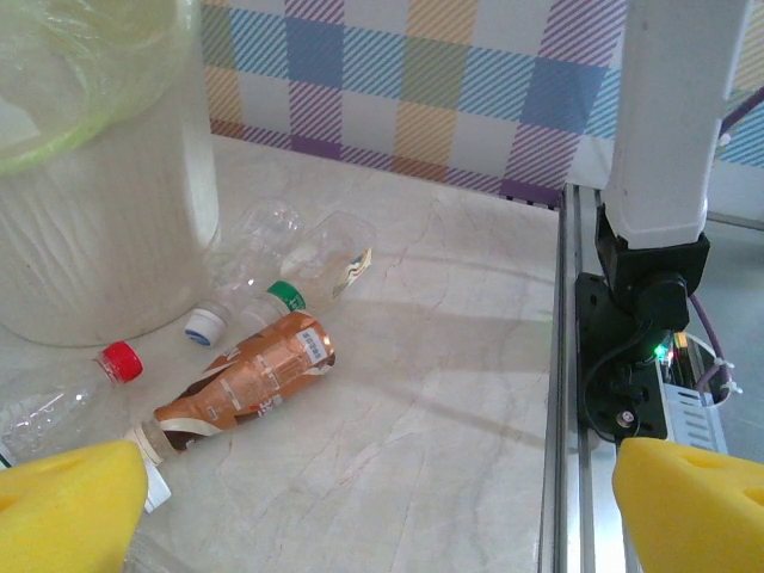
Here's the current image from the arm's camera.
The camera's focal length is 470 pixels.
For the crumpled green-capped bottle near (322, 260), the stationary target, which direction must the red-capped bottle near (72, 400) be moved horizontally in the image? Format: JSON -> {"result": "right"}
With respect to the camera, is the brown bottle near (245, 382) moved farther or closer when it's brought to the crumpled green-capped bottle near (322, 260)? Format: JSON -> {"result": "farther"}
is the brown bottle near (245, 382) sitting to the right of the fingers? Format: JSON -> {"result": false}
